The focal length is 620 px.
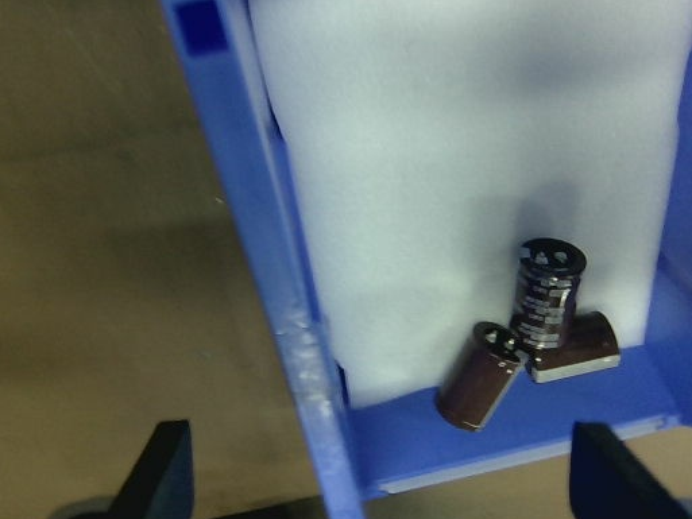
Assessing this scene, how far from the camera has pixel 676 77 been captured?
0.720ft

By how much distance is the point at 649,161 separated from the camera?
0.787 feet

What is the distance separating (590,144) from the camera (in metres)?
0.231

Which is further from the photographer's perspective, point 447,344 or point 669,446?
point 669,446

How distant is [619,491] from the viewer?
4.67 inches

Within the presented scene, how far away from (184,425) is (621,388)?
23.1 cm

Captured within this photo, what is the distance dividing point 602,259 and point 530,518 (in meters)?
0.221

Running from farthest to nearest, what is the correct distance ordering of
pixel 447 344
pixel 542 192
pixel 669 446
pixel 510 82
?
1. pixel 669 446
2. pixel 447 344
3. pixel 542 192
4. pixel 510 82

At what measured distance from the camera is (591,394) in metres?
0.301

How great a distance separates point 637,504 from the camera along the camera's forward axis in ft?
0.365

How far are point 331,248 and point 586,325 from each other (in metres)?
0.124

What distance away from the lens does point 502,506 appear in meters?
0.398

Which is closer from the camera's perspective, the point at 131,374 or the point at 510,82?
the point at 510,82

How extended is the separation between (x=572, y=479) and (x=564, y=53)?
0.442ft

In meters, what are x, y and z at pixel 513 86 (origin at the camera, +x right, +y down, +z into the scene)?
(0.056, -0.058, 0.211)

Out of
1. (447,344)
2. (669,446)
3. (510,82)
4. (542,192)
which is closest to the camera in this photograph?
(510,82)

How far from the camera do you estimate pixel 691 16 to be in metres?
0.207

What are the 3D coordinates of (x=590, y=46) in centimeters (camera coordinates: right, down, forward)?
(8.0, -7.0, 20.7)

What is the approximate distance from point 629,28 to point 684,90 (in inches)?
1.36

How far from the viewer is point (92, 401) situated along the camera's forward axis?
0.915 feet

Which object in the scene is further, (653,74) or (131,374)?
(131,374)

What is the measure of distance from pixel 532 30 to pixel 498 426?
7.17 inches

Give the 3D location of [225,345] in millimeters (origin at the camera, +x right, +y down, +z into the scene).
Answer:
(-53, 38, 272)
